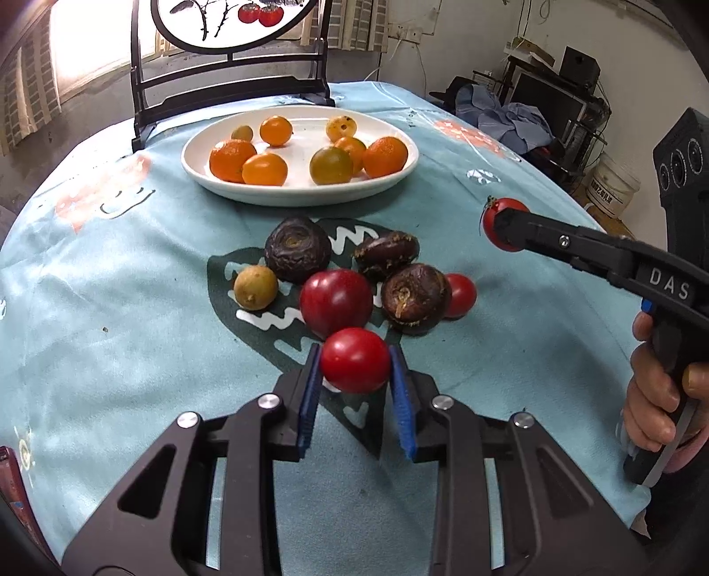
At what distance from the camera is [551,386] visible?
0.462ft

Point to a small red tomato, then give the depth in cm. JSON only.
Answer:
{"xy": [461, 294], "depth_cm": 16.1}

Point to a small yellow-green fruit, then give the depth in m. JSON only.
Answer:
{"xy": [256, 287], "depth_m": 0.145}

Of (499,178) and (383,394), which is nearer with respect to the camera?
(383,394)

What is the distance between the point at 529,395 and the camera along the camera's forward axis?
138 mm

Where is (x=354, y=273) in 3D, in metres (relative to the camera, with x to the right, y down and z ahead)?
(0.000, -0.004, 0.145)

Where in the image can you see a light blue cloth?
(111,310)

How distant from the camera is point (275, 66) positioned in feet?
2.606

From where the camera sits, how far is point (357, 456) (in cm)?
11.1

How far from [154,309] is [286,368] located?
0.100 m

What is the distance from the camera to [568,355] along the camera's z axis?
157 millimetres

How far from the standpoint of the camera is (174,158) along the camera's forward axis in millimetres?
261

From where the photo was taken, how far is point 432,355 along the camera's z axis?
0.154 metres

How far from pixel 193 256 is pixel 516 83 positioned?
5.652 feet

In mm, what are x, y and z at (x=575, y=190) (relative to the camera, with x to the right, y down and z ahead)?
(1009, -414, 887)

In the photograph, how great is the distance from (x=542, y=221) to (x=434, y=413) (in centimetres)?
10.0

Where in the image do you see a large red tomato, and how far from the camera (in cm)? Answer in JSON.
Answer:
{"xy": [336, 302], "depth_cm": 13.4}

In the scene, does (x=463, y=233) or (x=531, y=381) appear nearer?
(x=531, y=381)

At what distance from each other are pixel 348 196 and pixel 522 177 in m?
0.310

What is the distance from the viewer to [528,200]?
0.284m

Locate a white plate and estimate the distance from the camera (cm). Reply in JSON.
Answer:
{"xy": [306, 188], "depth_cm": 18.1}

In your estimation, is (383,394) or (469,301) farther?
(469,301)
